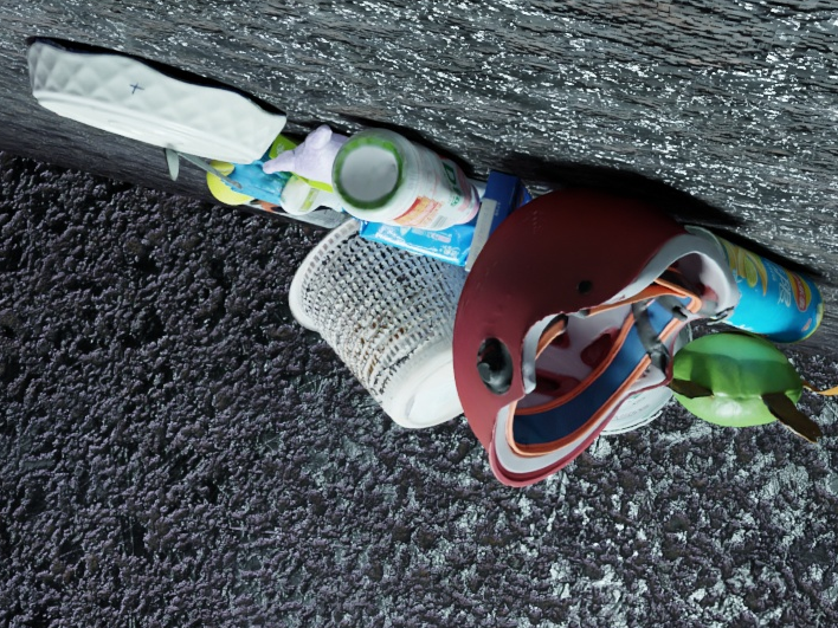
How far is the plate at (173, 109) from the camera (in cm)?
86.0
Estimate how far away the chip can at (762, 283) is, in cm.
96.2
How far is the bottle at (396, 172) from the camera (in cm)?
86.1
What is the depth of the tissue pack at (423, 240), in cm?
113.5
